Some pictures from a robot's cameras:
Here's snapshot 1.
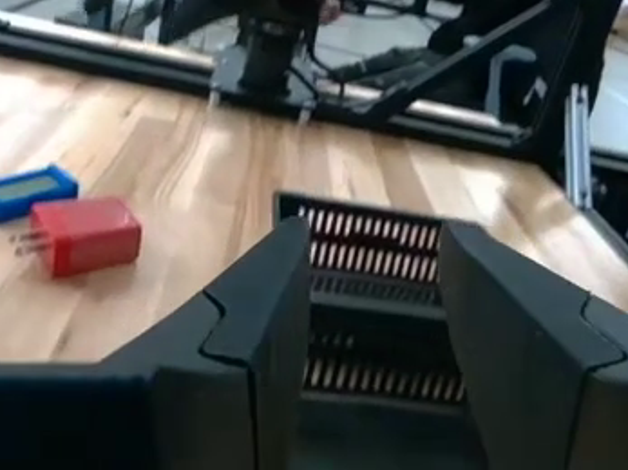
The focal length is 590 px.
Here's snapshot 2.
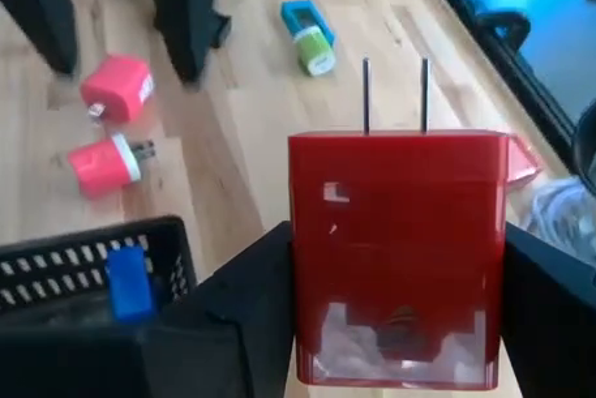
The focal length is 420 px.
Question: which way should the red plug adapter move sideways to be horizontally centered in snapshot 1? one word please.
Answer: right

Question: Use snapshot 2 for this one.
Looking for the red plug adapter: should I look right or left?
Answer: right

